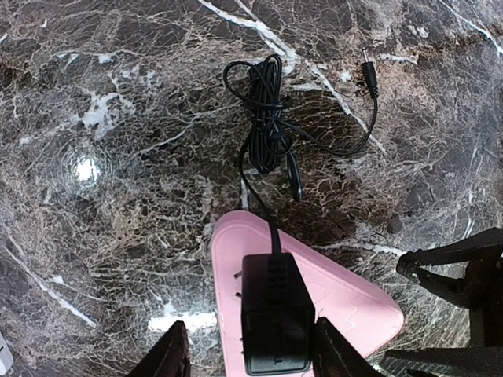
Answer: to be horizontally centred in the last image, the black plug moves left.
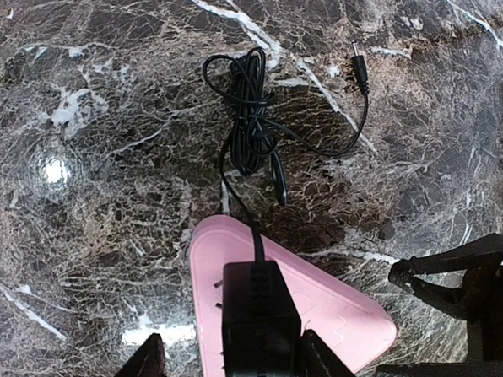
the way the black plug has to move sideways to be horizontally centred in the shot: left.
